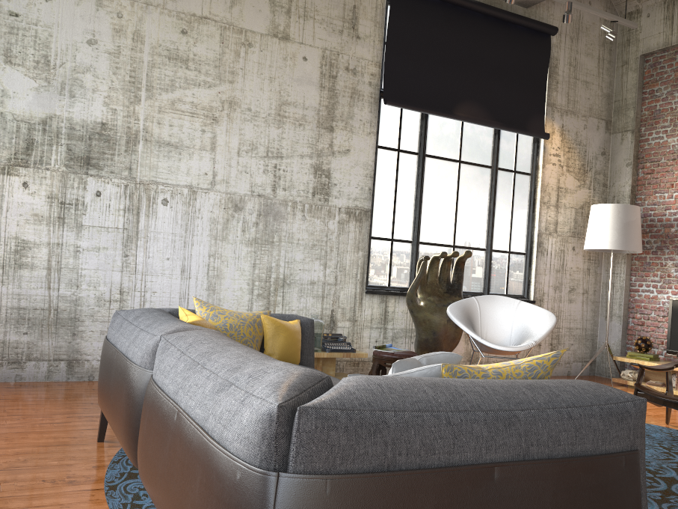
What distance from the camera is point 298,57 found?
22.8ft

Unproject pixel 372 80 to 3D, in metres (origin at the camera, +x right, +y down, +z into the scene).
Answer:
(0.37, -1.93, 7.38)

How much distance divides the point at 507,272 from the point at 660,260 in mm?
1982

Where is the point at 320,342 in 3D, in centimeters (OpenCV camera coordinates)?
(-18, 86, 649)

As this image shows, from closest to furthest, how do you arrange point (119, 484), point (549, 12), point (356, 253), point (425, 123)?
point (119, 484), point (356, 253), point (425, 123), point (549, 12)

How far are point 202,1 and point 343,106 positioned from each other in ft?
5.83

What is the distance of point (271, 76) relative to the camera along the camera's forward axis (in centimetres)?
683

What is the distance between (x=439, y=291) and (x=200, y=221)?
2.68 m

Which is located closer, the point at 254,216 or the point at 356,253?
the point at 254,216

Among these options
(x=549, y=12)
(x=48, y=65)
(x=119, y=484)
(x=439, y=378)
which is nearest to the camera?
(x=439, y=378)

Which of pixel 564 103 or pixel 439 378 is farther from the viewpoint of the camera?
pixel 564 103

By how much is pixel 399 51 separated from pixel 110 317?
4.25m

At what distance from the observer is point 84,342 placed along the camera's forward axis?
19.7 feet

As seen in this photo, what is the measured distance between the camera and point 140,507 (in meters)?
3.00

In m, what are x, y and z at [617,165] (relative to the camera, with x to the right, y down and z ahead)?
(3.81, -1.21, 9.06)

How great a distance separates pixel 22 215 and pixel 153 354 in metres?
3.61

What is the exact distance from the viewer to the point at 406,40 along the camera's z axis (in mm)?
7569

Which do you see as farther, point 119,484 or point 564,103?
point 564,103

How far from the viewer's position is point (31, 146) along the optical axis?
5786mm

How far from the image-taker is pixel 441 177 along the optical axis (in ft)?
26.1

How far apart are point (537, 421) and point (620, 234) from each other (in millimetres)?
6880

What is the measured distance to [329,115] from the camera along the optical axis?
281 inches

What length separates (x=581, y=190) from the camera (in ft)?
29.3
